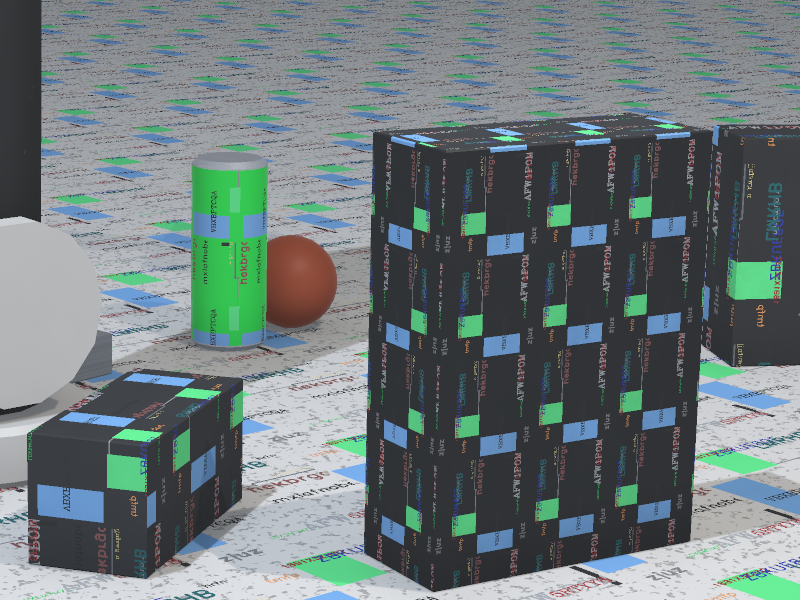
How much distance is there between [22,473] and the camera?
1296mm

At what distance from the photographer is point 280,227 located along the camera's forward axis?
2052mm

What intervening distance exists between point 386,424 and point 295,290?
48.8 cm

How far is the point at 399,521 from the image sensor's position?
1.168m

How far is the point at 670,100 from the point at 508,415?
5.984 feet

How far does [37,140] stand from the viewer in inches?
51.38

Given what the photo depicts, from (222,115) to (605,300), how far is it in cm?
158.2

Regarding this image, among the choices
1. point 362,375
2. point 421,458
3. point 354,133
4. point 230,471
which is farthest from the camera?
point 354,133

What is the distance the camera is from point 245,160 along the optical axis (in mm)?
1591

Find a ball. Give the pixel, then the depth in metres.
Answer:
[298,281], 1.647 metres

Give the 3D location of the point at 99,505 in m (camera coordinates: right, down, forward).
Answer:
(-0.151, 0.103, 1.155)

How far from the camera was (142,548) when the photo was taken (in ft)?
3.782

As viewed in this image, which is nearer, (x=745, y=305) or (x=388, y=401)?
(x=388, y=401)

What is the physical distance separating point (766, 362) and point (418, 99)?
1323mm

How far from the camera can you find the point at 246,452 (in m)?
1.375

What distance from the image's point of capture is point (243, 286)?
1.600 metres

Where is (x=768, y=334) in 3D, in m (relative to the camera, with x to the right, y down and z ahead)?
(0.257, 0.024, 1.603)

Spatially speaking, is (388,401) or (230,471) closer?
(388,401)
